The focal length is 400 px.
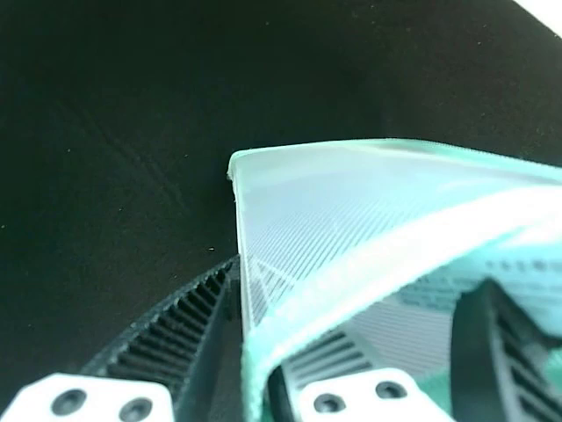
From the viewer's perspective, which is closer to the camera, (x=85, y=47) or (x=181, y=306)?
(x=181, y=306)

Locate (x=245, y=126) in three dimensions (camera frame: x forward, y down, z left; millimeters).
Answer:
(252, -50, 17)

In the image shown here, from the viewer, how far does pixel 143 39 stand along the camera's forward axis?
24.4 cm

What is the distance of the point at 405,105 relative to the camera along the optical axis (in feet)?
0.891

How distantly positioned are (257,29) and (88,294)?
0.632ft

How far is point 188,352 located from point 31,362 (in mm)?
187

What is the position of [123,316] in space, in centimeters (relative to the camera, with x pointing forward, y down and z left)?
(23.6, 6.5, 8.7)

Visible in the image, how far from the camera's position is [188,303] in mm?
108

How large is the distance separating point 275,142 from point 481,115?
0.149 meters

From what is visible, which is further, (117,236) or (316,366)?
(117,236)

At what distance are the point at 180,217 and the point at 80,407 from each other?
0.571 feet

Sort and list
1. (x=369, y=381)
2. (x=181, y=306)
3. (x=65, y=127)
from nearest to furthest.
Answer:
1. (x=369, y=381)
2. (x=181, y=306)
3. (x=65, y=127)

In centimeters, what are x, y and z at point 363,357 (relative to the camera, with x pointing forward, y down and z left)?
(8.6, 3.3, -2.0)

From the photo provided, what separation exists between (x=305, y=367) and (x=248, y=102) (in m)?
0.196

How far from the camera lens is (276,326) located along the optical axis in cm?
8.9

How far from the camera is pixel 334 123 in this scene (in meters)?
0.262

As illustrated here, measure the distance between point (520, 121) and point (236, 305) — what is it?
266 millimetres

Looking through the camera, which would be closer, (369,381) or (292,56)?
(369,381)

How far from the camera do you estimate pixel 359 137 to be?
0.265 meters

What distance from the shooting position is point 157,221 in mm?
241

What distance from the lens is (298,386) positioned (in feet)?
0.256

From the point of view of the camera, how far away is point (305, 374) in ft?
0.269

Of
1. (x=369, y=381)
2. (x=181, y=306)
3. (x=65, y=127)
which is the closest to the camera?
(x=369, y=381)
